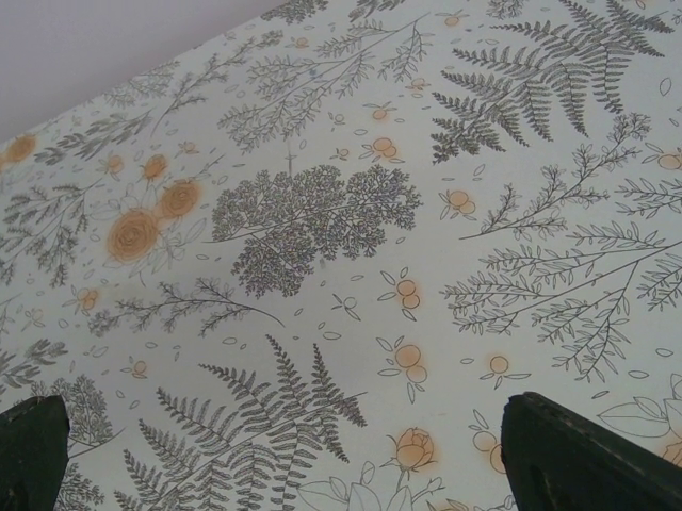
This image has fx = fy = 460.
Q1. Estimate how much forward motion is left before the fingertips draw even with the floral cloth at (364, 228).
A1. 18.1 centimeters.

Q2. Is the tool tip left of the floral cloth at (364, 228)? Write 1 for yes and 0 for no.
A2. 1

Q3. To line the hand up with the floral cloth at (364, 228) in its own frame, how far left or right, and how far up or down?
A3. 4.9 centimeters right and 2.9 centimeters down.

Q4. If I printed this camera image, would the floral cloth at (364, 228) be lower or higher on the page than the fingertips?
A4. Higher.

